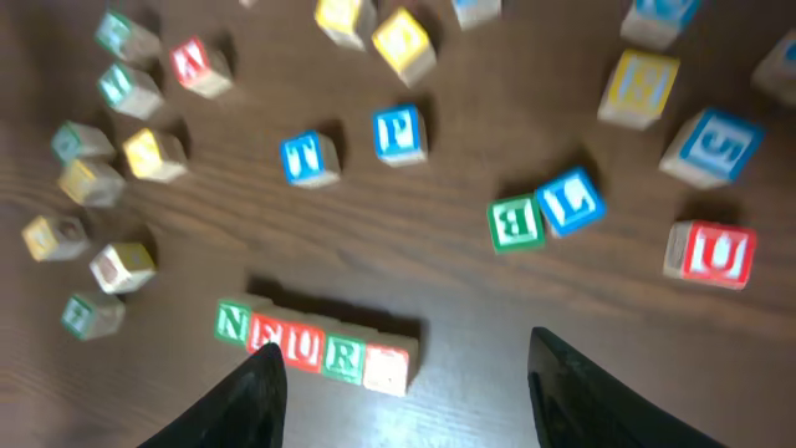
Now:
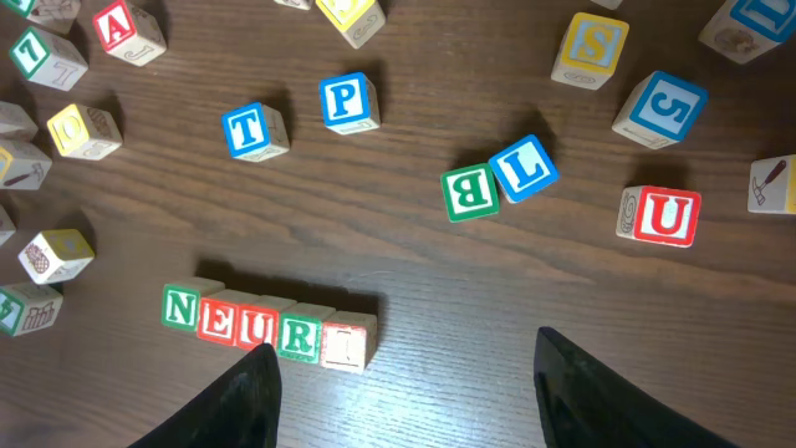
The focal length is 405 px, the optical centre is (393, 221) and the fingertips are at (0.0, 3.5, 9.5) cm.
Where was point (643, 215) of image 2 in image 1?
[693, 251]
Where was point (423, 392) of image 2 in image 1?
[461, 419]
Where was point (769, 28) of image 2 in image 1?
out of view
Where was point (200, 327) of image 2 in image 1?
[250, 342]
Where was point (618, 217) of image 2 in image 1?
[666, 252]
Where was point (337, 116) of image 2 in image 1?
[389, 147]
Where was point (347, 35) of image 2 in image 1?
[401, 73]
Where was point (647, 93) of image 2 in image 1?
[697, 132]
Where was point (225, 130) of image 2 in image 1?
[283, 157]
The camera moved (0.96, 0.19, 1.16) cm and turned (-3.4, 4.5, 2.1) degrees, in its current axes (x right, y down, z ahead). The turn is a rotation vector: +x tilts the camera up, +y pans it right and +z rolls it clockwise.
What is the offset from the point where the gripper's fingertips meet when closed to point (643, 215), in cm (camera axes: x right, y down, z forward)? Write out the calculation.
In image 1: (693, 251)
Lens distortion: small
Corrected for the turn = (693, 251) rotated by (3.4, -4.5, -2.1) degrees = (646, 216)
Disparity in x = 646 − 643 = 3 px, too small to triangulate
Depth by eye ≈ 22.0 cm
Right of the camera = (x − centre x) × depth ÷ focal length = (643 − 393) × 22.0 ÷ 405 = 13.6 cm
Down from the camera = (y − centre y) × depth ÷ focal length = (215 − 221) × 22.0 ÷ 405 = -0.3 cm
From the fingertips = (right, down, depth) − fingertips = (13.6, -0.3, 22.0) − (0.0, 3.5, 9.5) = (13.6, -3.8, 12.5) cm
Is that point where the fingertips would close? no
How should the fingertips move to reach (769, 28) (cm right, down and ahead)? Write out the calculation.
In image 1: out of view, so can't triangulate
Depth by eye ≈ 20.6 cm
Right of the camera ≈ 19.3 cm
Down from the camera ≈ -9.9 cm
From the fingertips = (right, down, depth) − fingertips = (19.3, -9.9, 20.6) − (0.0, 3.5, 9.5) = (19.3, -13.4, 11.1) cm
Is that point where the fingertips would close? no
